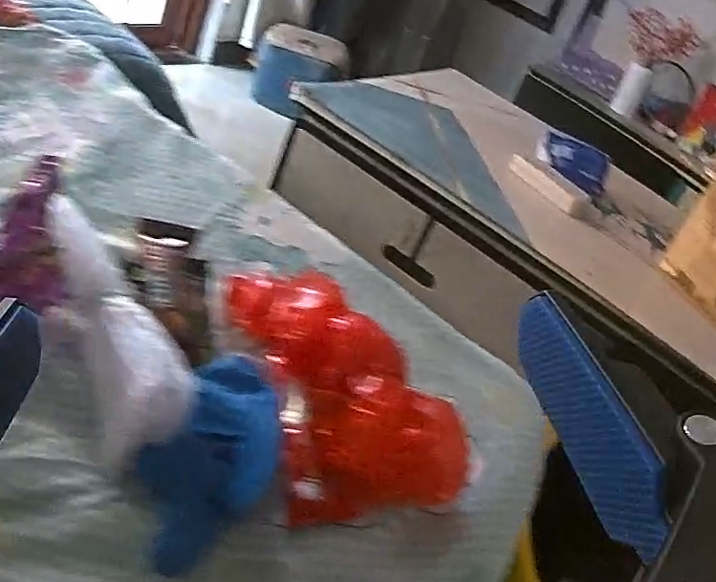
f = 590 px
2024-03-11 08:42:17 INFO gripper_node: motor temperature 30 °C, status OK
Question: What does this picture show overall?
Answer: It shows a tilted indoor view of a cloth-covered surface holding several colourful items, with a gripper's jaws at the edges and furniture behind.

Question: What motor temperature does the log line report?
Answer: 30 °C

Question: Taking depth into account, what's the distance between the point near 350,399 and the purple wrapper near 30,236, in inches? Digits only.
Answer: 5.8

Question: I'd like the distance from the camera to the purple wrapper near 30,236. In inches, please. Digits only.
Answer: 8.6

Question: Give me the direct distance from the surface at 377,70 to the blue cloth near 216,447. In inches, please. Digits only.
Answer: 92.2

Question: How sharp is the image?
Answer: The image is rather blurry, as if the camera was moving.

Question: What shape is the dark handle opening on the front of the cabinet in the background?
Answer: It is an elongated slot with rounded ends.

